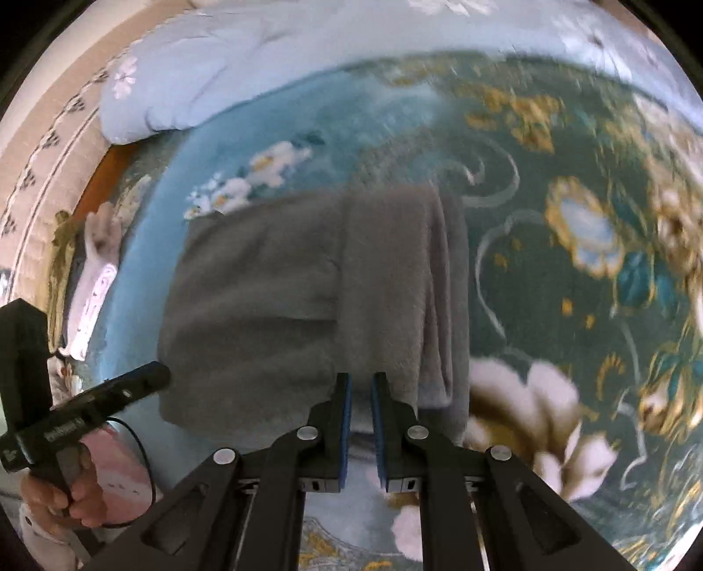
How far away from the viewer does the grey garment at <255, 307> sit? A rough figure will do.
Somewhere near 168 millimetres.
pixel <509, 262> vs pixel <375, 358>, which is further away
Pixel <509, 262> is more distant.
The bedspread at <549, 307> is how far from the camera? A rough figure will do.
About 136 millimetres from the camera.
Please estimate how far the bedspread at <549, 307> lies from the grey garment at <255, 307>. A rough figure will do.
Around 190 millimetres.
camera to pixel <531, 319> distance pls
A rough figure will do.
Approximately 140 millimetres.
What's the depth of pixel <439, 458> in this frame? A rough figure will do.
Roughly 61 millimetres from the viewpoint.
Work out whether pixel <502, 169> or pixel <580, 374> is the more distant one.
That's pixel <502, 169>.
What's the camera's distance to pixel <358, 251>? A rough figure will do.
It's roughly 145 millimetres from the lens.
